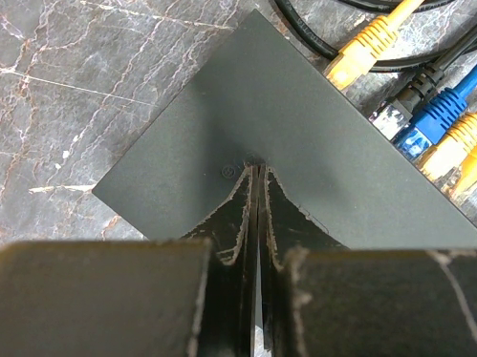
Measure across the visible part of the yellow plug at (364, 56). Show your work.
True size ≈ 1.3 cm
Edge pixels: (351, 41), (372, 65)
Apparent size = √((372 - 351)² + (65 - 41)²) = 32 px
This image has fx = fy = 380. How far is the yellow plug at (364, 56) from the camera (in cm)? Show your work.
Distance = focal length · true size / apparent size = 380 · 1.3 / 32 = 15.4 cm
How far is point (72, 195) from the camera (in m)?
0.18
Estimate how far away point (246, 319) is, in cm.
6.2
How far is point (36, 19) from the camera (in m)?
0.16
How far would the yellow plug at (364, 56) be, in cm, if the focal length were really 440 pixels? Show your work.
Distance = focal length · true size / apparent size = 440 · 1.3 / 32 = 17.9 cm
